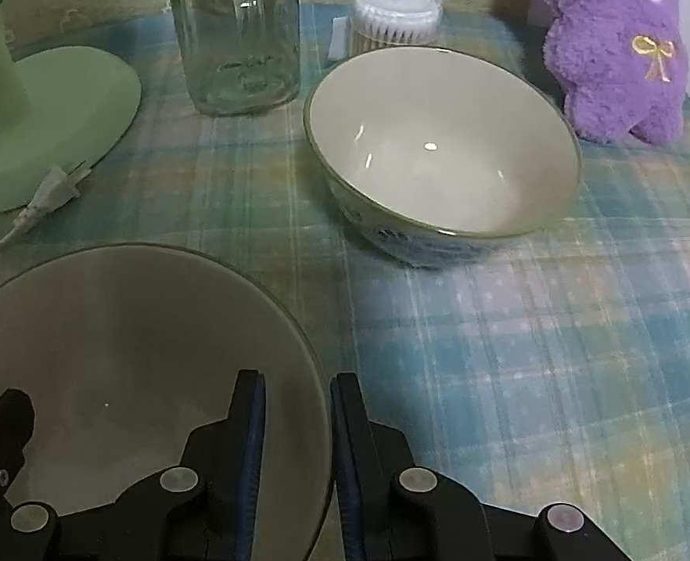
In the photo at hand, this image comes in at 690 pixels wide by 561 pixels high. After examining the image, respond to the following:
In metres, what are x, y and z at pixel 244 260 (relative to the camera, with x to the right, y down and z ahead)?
(-0.050, -0.010, 0.236)

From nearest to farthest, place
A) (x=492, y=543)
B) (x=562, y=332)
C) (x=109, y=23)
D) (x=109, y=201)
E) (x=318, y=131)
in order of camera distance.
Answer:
(x=492, y=543), (x=318, y=131), (x=562, y=332), (x=109, y=201), (x=109, y=23)

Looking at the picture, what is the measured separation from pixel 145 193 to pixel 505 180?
19.7 cm

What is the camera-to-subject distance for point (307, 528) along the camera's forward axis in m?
0.094

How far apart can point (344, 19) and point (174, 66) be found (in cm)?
13.7

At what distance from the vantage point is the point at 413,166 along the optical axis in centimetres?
23.9

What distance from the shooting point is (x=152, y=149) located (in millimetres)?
276

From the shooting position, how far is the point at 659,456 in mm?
191

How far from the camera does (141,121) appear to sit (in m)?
0.289

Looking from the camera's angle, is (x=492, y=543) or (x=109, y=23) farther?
(x=109, y=23)

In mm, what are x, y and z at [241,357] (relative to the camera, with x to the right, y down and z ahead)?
(-28, 21, 129)

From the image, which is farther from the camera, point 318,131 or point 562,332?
point 562,332

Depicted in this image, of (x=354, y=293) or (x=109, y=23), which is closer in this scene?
(x=354, y=293)

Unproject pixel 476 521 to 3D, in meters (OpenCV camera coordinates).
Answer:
(0.022, 0.038, 0.069)

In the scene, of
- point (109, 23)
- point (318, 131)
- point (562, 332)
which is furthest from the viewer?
point (109, 23)

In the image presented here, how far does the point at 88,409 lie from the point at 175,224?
0.124 m

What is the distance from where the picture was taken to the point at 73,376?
0.464ft

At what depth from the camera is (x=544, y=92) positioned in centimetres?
33.1

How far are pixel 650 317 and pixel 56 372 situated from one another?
284mm

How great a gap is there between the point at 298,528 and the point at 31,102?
0.320m

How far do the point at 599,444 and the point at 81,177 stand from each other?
0.315 metres

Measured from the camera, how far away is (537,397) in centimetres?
20.6

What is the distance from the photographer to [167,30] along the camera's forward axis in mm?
341
